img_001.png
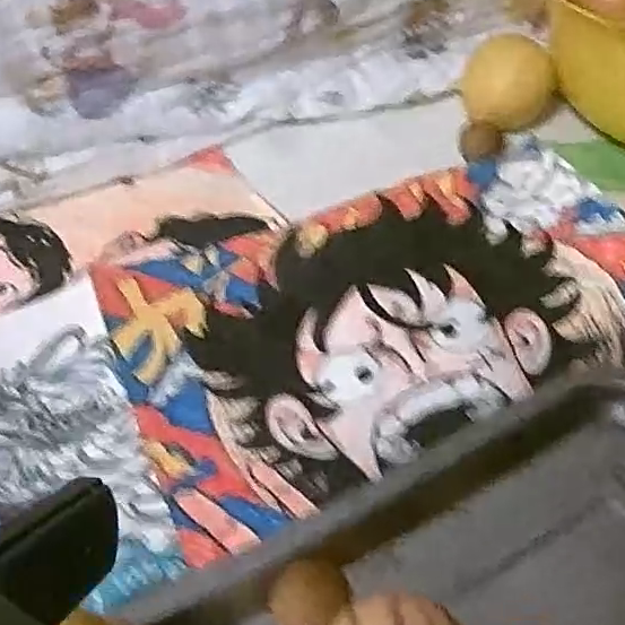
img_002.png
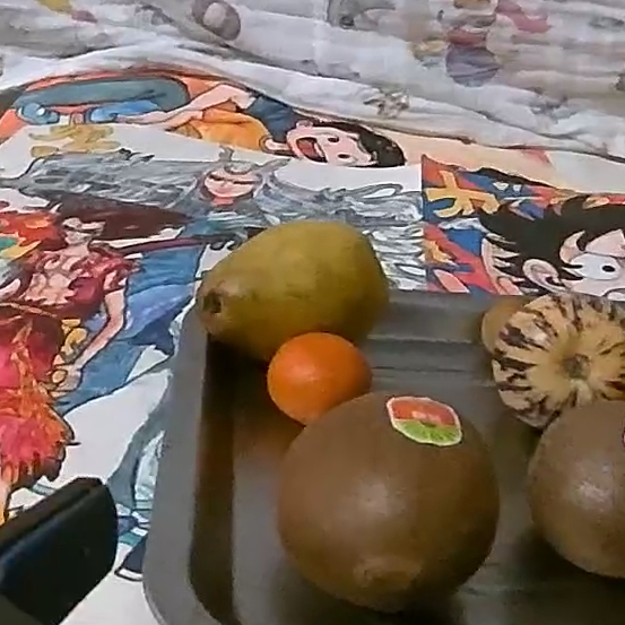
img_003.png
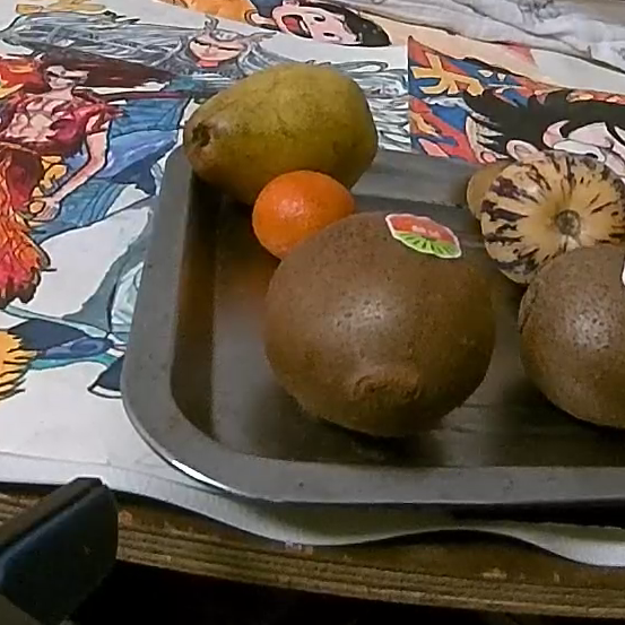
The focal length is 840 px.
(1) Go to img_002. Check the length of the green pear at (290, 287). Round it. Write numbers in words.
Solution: Seven centimetres.
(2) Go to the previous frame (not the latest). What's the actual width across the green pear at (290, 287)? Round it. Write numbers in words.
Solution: Four centimetres.
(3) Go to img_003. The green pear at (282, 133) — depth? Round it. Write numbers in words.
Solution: Twenty-eight centimetres.
